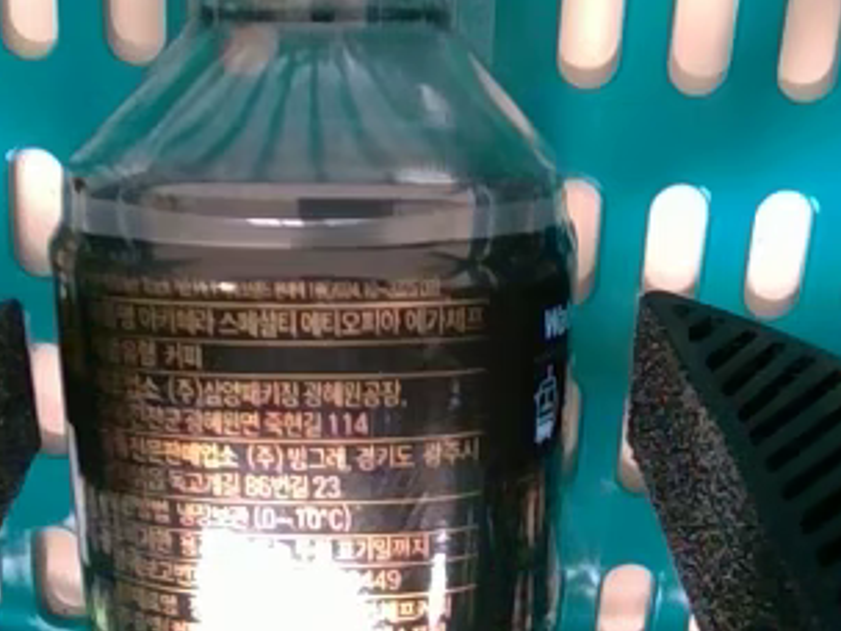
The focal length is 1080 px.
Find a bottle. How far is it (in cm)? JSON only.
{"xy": [311, 250], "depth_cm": 11.1}
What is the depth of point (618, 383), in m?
0.19
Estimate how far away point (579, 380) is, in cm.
19.2
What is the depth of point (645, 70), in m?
0.17
